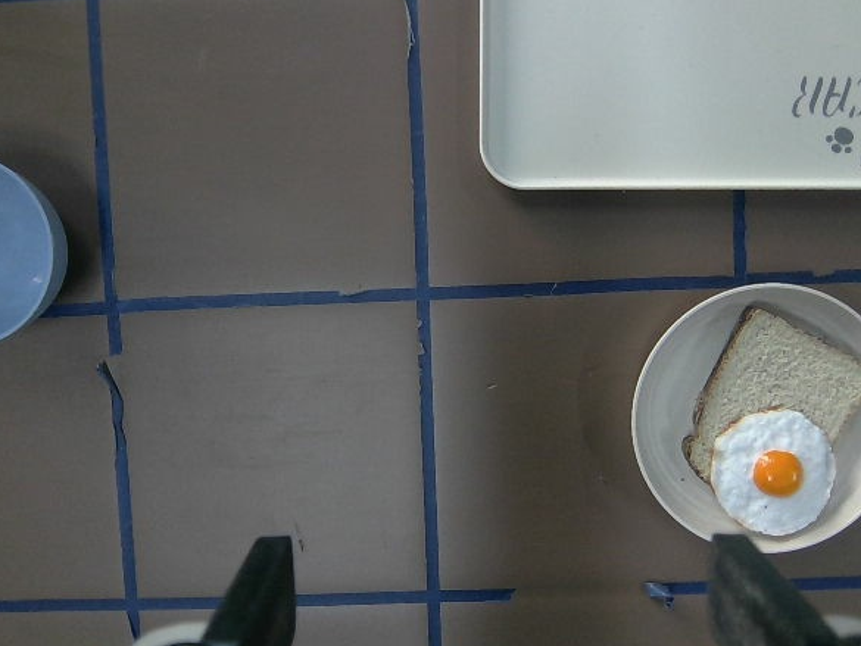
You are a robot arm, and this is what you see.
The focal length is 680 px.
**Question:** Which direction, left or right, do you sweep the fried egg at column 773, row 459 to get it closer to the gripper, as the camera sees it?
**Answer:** left

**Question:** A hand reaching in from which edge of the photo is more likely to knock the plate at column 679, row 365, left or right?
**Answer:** right

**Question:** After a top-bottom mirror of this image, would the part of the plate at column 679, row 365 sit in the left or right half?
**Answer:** right

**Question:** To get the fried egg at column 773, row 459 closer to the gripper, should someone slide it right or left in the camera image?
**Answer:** left

